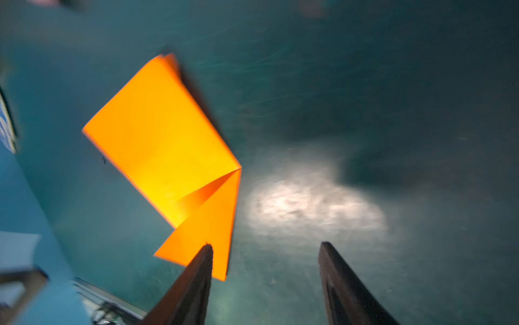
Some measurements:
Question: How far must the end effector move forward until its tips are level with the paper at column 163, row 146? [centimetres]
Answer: 8.1 cm

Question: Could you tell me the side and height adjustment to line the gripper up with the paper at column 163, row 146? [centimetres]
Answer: left by 8.4 cm, up by 2.0 cm

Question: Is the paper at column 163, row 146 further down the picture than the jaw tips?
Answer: no

